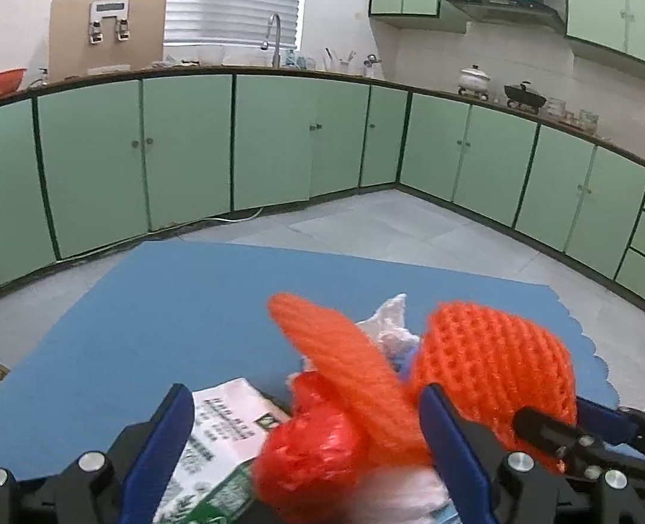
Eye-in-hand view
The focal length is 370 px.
[request] Where in the image do you see a white wad, and how far from the camera (in m)?
[reply] (400, 497), 0.15 m
